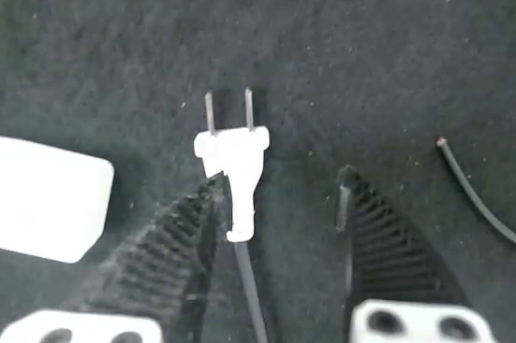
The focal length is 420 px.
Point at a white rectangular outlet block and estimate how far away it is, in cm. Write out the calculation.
Location: (42, 193)
Endpoints: (24, 253), (47, 145)
Apparent span = √((47 − 24)² + (253 − 145)²) = 110 px
Physical span ≈ 3.4 cm
Distance = focal length × physical span / apparent span = 420 × 3.4 / 110 = 13.0 cm
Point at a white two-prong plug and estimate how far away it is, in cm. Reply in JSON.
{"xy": [233, 151], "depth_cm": 13.8}
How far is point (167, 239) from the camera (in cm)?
9.9
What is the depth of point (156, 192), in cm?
15.0
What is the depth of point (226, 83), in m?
0.140
